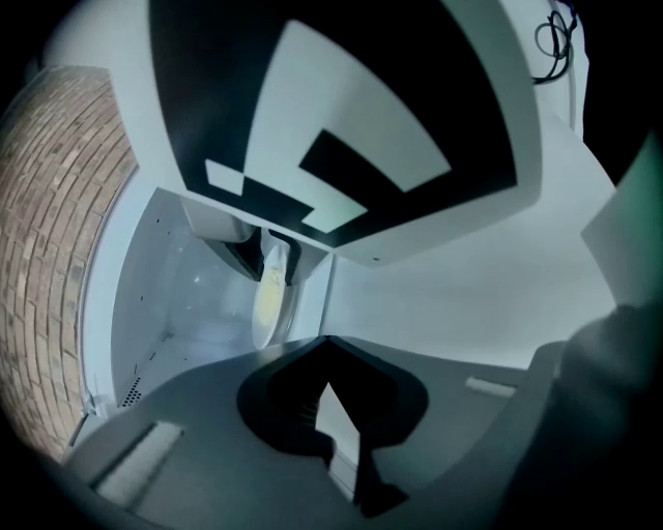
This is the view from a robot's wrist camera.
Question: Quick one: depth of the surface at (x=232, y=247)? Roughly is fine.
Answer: Estimated at 11 cm.

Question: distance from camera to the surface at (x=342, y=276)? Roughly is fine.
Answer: 19 cm.

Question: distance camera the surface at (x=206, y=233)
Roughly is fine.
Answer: Roughly 7 cm from the viewpoint.

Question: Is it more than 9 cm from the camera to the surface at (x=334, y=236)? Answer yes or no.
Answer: no

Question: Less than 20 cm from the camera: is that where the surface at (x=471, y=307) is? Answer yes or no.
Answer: yes

